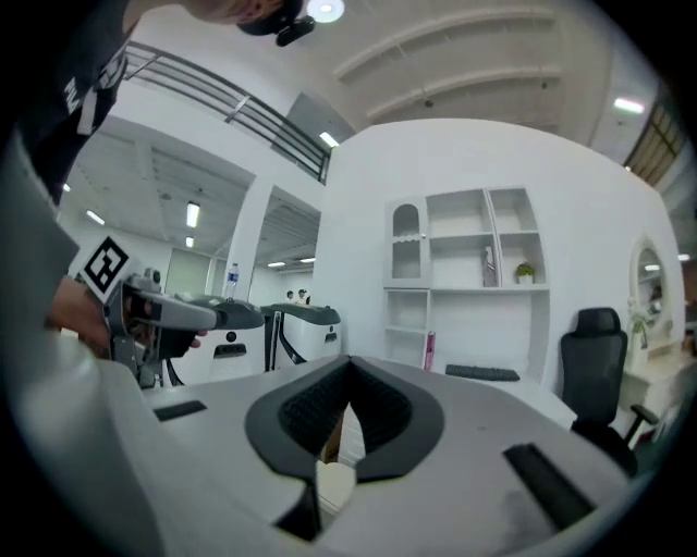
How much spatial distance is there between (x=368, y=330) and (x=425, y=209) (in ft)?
3.742

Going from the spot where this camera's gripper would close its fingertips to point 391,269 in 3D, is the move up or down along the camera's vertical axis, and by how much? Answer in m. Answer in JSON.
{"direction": "up", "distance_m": 0.080}

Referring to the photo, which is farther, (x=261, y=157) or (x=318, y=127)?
(x=318, y=127)

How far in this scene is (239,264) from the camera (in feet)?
4.861

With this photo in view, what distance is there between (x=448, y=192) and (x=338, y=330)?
4.711 feet

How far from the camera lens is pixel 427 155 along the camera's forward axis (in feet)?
4.791

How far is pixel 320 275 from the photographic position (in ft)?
6.807

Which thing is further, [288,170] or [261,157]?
[288,170]

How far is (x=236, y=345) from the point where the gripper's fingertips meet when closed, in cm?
88.8

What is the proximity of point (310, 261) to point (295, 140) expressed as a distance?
3697mm

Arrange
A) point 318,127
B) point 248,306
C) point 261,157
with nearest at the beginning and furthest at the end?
point 248,306 < point 261,157 < point 318,127

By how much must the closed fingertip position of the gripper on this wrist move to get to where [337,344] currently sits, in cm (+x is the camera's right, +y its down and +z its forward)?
(-9.9, 59.8, 131.8)

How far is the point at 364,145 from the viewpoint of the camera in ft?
7.022

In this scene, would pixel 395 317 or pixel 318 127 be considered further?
pixel 318 127

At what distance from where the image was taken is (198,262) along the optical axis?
492.9cm

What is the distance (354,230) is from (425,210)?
950 millimetres

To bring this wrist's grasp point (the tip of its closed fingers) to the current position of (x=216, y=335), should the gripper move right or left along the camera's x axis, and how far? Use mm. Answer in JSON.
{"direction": "left", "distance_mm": 624}

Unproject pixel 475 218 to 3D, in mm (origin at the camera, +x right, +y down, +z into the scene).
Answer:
(1006, -438, 1077)

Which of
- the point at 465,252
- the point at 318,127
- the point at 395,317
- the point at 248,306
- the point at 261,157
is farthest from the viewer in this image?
the point at 318,127

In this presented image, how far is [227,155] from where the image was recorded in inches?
50.10

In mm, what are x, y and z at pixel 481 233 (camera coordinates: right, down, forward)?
(819, -245, 831)

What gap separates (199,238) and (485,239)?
674.4cm

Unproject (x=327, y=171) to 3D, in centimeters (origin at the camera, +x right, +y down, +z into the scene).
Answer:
(-36.9, -176.4, 256.0)

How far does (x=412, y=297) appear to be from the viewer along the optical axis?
128.6 cm

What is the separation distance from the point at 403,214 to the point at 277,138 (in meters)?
2.438

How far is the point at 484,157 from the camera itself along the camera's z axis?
3.579 ft

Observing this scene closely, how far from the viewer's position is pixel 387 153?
5.945ft
